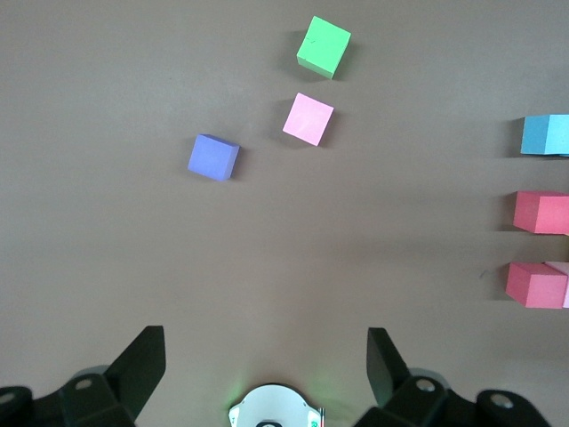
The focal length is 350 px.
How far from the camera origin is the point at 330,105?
0.577 m

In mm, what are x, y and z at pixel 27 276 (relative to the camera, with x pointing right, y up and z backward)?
(-519, -118, -681)

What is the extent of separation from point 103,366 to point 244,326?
319 millimetres

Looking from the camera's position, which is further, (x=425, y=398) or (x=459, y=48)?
(x=459, y=48)

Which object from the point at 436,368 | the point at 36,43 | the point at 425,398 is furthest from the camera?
the point at 436,368

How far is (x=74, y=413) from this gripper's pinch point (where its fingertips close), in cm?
8.8

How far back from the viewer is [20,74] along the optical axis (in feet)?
1.949

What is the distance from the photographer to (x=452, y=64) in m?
0.551

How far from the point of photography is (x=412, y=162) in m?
0.590

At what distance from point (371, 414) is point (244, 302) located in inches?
23.70

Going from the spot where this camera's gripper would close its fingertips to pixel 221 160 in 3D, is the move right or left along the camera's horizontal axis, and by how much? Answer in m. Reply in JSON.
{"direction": "left", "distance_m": 0.094}

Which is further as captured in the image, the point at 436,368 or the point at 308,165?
the point at 436,368

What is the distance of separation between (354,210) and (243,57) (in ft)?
1.052

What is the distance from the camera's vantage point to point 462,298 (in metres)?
0.641

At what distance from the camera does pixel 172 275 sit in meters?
0.663

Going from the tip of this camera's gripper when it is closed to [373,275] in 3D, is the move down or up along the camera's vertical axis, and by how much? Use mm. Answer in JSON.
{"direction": "down", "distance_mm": 46}

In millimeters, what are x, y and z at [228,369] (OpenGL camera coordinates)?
(-120, -312, -703)

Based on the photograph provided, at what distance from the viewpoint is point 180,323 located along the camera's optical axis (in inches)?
26.99

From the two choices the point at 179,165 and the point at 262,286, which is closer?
the point at 179,165

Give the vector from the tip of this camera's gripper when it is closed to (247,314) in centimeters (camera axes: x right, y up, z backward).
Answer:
(-6.7, -12.8, -50.8)

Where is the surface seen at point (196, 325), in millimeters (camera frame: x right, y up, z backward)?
(-180, -215, -684)

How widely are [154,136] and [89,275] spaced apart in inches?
12.08

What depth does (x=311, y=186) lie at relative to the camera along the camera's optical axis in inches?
23.96

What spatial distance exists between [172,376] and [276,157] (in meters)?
0.501

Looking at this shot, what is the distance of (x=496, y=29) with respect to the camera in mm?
536

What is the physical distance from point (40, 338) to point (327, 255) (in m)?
0.621

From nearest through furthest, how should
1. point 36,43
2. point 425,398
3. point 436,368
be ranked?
point 425,398
point 36,43
point 436,368
